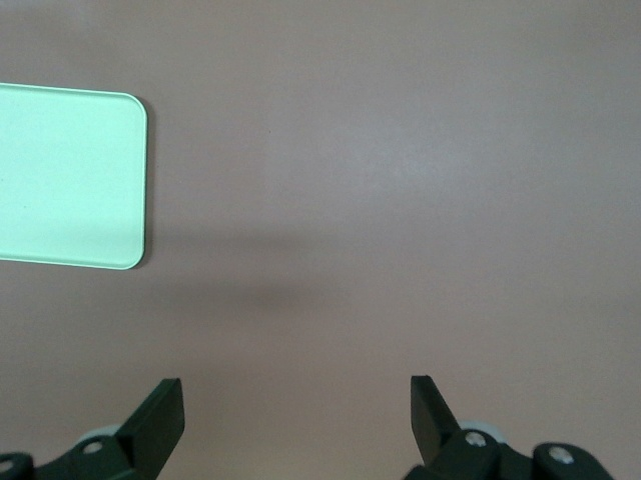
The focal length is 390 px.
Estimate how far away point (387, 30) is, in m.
0.550
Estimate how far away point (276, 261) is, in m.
0.602
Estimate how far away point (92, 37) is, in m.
0.563
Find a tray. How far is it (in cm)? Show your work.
Pixel: (72, 144)
Opposite edges: (70, 264), (73, 90)
Apparent size = sqrt((73 - 70)^2 + (264 - 90)^2) = 174 px
True size: about 26.7 cm
Distance from the camera = focal length * true size / apparent size = 390 * 26.7 / 174 = 59.8 cm
